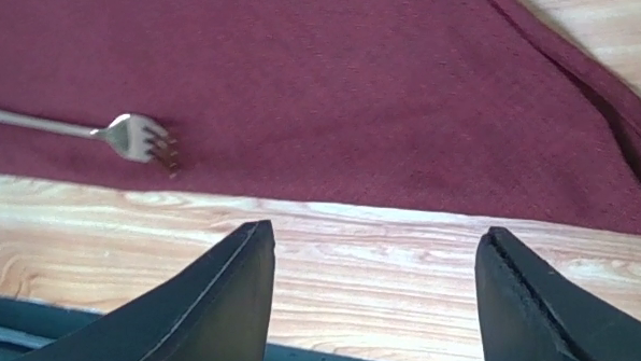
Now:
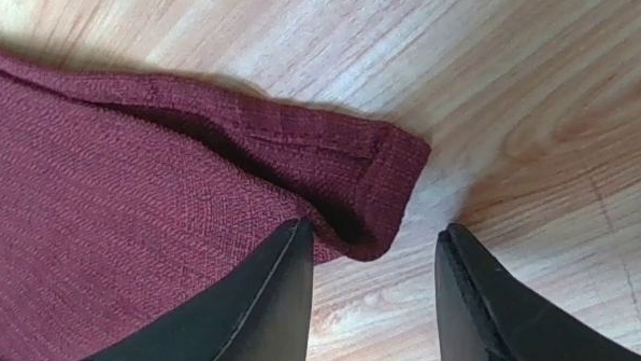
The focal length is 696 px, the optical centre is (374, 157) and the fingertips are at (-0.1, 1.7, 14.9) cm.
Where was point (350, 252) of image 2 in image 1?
out of view
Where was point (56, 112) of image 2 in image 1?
[505, 39]
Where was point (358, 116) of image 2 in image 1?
out of view
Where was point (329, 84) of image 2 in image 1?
out of view
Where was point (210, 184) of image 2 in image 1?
[589, 145]
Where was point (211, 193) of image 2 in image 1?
[584, 150]
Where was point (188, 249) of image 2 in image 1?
[530, 171]
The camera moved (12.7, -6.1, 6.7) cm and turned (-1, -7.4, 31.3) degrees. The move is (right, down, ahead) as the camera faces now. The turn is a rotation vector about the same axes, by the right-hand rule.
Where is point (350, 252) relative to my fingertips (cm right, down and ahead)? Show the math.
Match in image 1: out of view, so can't triangulate
Depth ≈ 15.3 cm
Right of the camera = (x - centre x) · depth / focal length = (350 - 374) · 15.3 / 696 = -0.5 cm
Down from the camera = (y - centre y) · depth / focal length = (252 - 157) · 15.3 / 696 = 2.1 cm
From the fingertips = (right, down, depth) - fingertips = (-0.5, 2.1, 15.3) - (-0.1, 1.7, 14.9) = (-0.4, 0.4, 0.4) cm
Would the fingertips close on that exact spot? yes
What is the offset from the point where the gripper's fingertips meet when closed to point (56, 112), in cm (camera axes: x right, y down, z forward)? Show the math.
Match in image 1: (505, 39)
Lens distortion: small
With the camera's turn undone = (505, 39) rotated by (1, 7.4, -31.3) degrees = (510, -53)
Parallax in x = 510 - 56 = 454 px
Pixels from centre = 510 - 374 = 136 px
Depth = (focal length · move right - pixels from centre · move ahead) / parallax = (696 · 12.7 - 136 · 6.7) / 454 = (8839.2 - 911.2) / 454 = 7928 / 454 = 17.5 cm
Right of the camera = (x - centre x) · depth / focal length = (56 - 374) · 17.5 / 696 = -8.0 cm
Down from the camera = (y - centre y) · depth / focal length = (112 - 157) · 17.5 / 696 = -1.1 cm
From the fingertips = (right, down, depth) - fingertips = (-8.0, -1.1, 17.5) - (-0.1, 1.7, 14.9) = (-7.9, -2.8, 2.6) cm
Would the fingertips close on that exact spot? no
